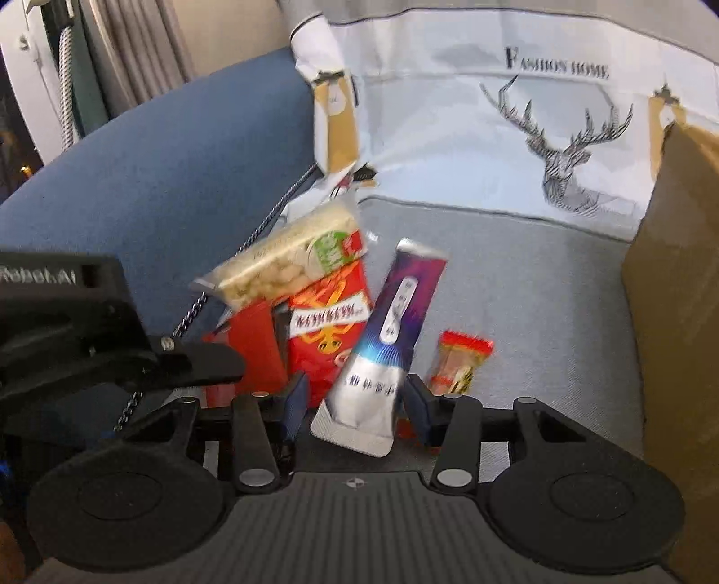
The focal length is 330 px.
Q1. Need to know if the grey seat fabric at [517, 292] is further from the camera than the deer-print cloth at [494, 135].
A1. No.

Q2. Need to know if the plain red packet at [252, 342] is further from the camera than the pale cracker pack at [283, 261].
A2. No.

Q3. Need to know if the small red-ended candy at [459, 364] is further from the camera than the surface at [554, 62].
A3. No.

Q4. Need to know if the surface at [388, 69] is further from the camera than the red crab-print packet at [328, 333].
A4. Yes.

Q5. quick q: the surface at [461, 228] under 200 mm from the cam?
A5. No.

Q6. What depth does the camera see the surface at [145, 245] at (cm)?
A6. That's 18.3 cm.

